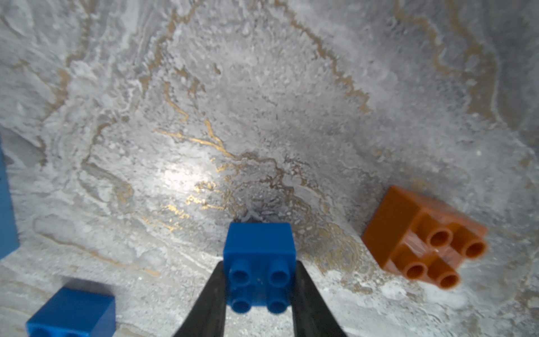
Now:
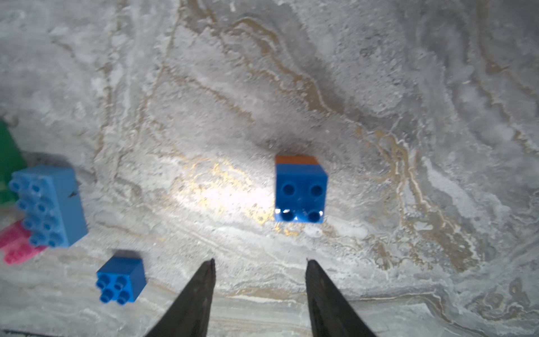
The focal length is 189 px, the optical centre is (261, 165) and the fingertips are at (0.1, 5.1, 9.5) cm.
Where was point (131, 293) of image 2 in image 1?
out of view
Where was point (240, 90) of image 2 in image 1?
[365, 48]
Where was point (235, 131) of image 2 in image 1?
[331, 123]
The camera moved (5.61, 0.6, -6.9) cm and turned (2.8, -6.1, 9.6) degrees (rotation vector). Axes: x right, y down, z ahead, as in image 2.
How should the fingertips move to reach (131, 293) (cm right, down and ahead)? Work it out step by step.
Same point in image 1: out of view, so can't triangulate
Depth by eye ≈ 17.6 cm
Right of the camera ≈ -12.1 cm
Down from the camera ≈ 11.2 cm
From the fingertips = (right, down, depth) - fingertips = (-12.1, 11.2, 17.6) - (0.1, 5.1, 9.5) = (-12.2, 6.1, 8.1) cm
Between the fingers? no
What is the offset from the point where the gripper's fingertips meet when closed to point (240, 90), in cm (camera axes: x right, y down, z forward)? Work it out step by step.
Same point in image 1: (365, 48)
Lens distortion: small
With the camera's turn undone = (365, 48) rotated by (-2.8, 6.1, -9.6) degrees = (367, 36)
Disparity in x = 367 - 240 = 127 px
Pixels from centre = 367 - 261 = 106 px
Depth = (focal length * move right - pixels from centre * move ahead) / disparity = (189 * 5.61 - 106 * (-6.9)) / 127 = (1060.29 - (-731.4)) / 127 = 1791.69 / 127 = 14.1 cm
Right of the camera ≈ -1.6 cm
Down from the camera ≈ -5.2 cm
From the fingertips = (right, down, depth) - fingertips = (-1.6, -5.2, 14.1) - (0.1, 5.1, 9.5) = (-1.7, -10.3, 4.6) cm
Between the fingers? no
